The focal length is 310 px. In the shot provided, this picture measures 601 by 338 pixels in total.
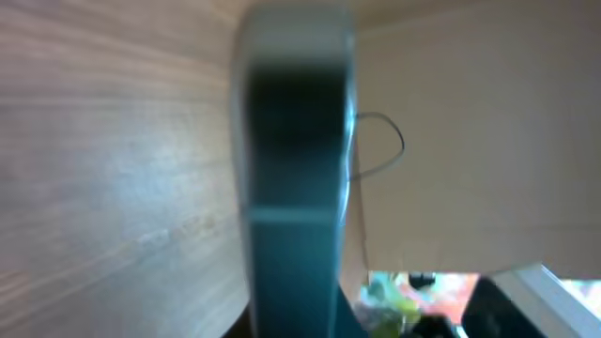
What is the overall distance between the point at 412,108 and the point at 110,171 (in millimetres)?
834

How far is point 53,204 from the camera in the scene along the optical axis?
165 millimetres

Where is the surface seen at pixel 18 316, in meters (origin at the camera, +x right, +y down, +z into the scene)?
(-0.138, 0.072, 0.148)

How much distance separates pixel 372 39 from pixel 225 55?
67.1cm

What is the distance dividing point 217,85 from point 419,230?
82.2 cm

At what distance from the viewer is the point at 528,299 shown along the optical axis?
0.334ft

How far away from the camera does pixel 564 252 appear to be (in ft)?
2.687

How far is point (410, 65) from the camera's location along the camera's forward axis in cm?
85.7

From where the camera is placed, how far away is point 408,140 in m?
0.899

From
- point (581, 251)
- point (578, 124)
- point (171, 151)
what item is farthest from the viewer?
point (581, 251)

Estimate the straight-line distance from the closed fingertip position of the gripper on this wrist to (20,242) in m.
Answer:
0.150

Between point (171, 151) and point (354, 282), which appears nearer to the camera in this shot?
point (171, 151)

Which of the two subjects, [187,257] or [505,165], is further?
[505,165]

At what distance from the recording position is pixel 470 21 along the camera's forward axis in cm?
78.8

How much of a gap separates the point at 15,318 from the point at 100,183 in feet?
0.255

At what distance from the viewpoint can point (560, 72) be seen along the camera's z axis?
0.743 meters

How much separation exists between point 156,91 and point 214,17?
0.406 feet

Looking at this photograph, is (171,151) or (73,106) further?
(171,151)

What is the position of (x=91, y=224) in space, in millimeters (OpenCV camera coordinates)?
(-127, 33, 183)

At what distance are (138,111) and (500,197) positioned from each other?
36.60 inches

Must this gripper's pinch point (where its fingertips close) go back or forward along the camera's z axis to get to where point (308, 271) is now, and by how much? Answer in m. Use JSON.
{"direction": "back", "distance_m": 0.040}

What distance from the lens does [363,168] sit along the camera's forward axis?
962 millimetres

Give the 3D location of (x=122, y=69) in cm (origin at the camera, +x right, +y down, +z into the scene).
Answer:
(-12.4, -7.0, 21.0)

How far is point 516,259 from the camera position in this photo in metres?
0.864

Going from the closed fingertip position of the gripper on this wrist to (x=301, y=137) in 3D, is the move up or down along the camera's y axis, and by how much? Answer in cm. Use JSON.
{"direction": "up", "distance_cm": 3.9}

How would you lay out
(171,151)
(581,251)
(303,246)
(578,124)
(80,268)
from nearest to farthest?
(303,246)
(80,268)
(171,151)
(578,124)
(581,251)

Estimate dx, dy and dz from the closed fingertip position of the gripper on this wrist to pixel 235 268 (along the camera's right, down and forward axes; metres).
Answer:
(-0.068, 0.070, 0.222)
